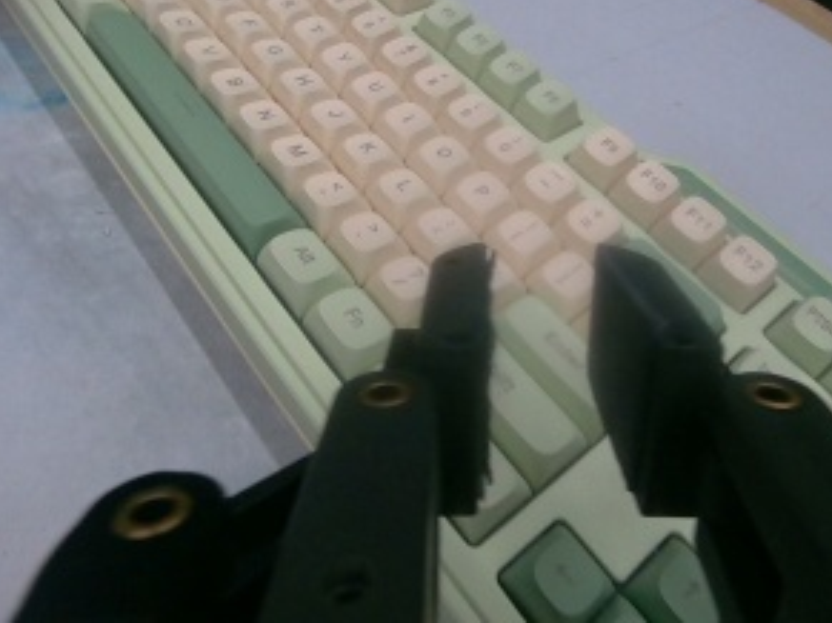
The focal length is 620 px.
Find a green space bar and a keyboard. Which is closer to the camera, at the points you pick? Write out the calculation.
Green space bar: at (250, 204), depth ≈ 17.1 cm
Keyboard: at (338, 135), depth ≈ 19.4 cm
Depths: 17.1 < 19.4
Answer: green space bar
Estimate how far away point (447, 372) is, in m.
0.079
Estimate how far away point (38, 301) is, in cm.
17.1
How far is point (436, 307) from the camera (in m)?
0.089
